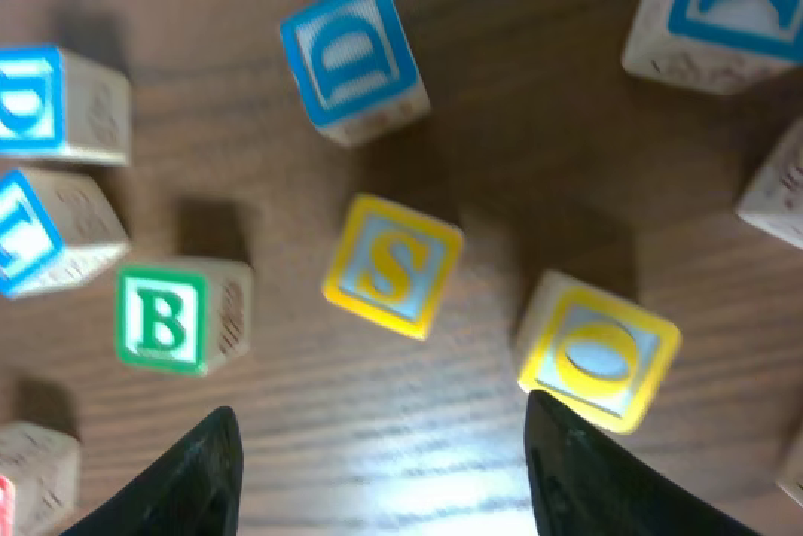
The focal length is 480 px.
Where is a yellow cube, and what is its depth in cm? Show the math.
Pixel: (399, 246)
Edges: (370, 321), (413, 211)
Size in pixels = √((413 - 370)² + (321 - 211)²) = 118 px
True size ≈ 3.1 cm
Distance = focal length × true size / size in pixels = 480 × 3.1 / 118 = 12.6 cm
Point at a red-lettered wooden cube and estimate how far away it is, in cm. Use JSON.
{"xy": [6, 481], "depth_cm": 15.9}
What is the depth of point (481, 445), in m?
0.16
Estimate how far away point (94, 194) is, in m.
0.17
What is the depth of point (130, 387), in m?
0.18
